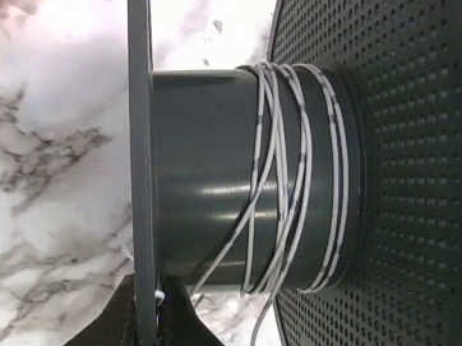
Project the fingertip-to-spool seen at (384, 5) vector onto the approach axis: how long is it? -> 5.2 cm.
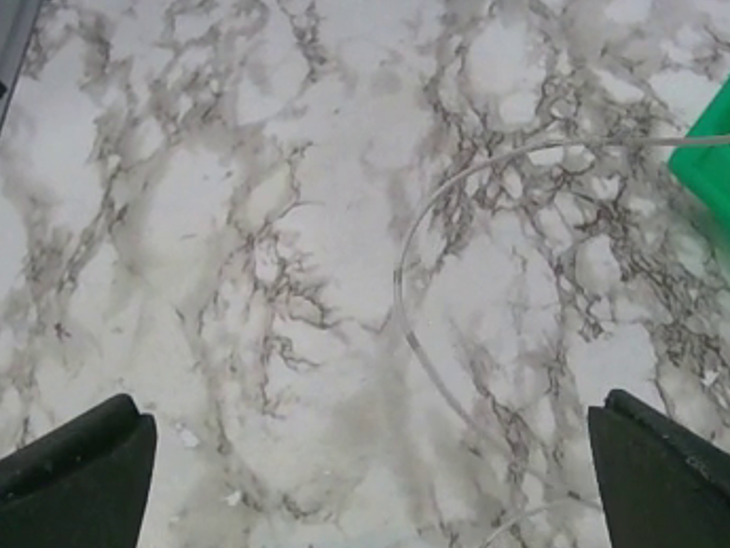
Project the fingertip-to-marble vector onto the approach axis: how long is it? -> 34.4 cm.
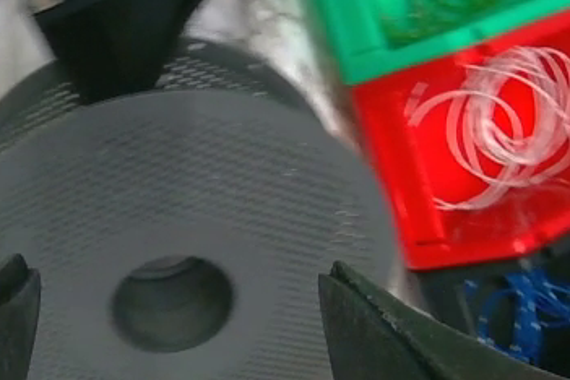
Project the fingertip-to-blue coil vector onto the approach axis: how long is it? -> 14.7 cm.
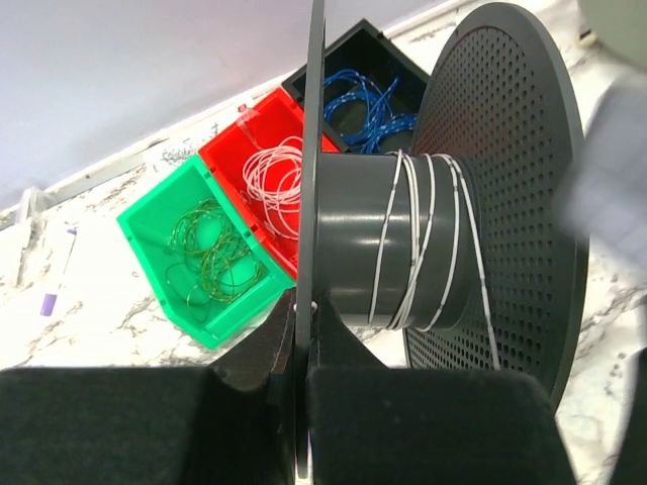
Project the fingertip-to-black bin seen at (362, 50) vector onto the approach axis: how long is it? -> 38.6 cm.
